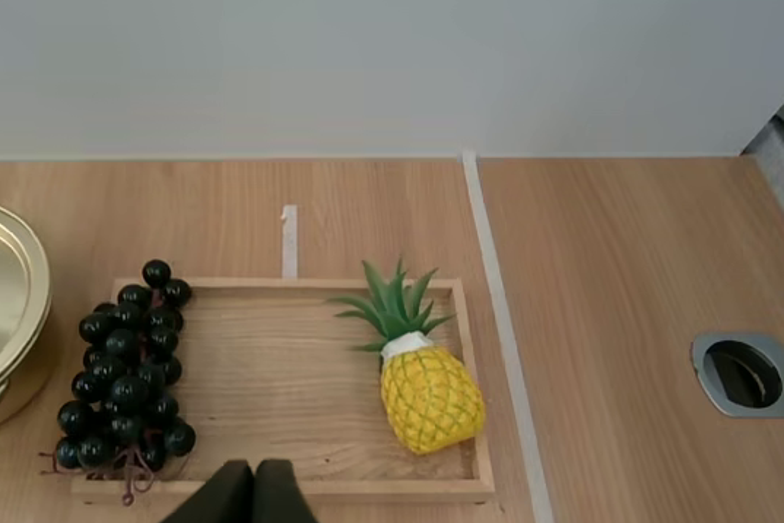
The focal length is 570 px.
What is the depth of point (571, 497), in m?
0.37
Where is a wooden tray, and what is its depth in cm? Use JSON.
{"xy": [273, 384], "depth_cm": 39.9}
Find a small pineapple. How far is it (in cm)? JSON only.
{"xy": [435, 406], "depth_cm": 33.4}
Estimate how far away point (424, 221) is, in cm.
48.4
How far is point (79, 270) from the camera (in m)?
0.45
